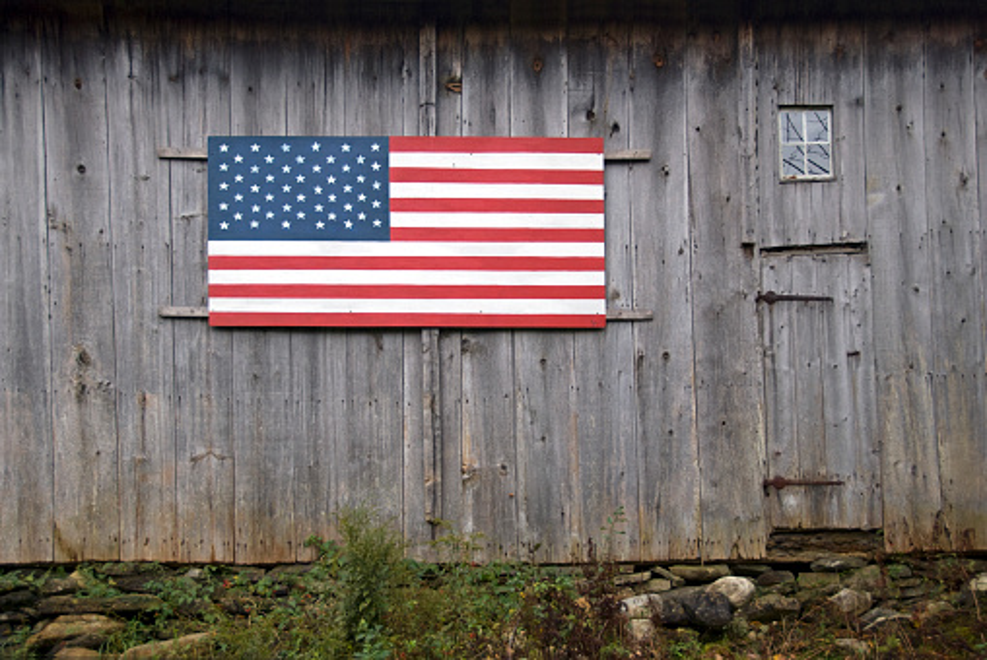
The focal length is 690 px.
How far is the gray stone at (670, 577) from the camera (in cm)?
488.3
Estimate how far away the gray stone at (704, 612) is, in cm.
446.9
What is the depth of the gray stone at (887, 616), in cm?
452.3
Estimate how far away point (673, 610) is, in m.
4.512
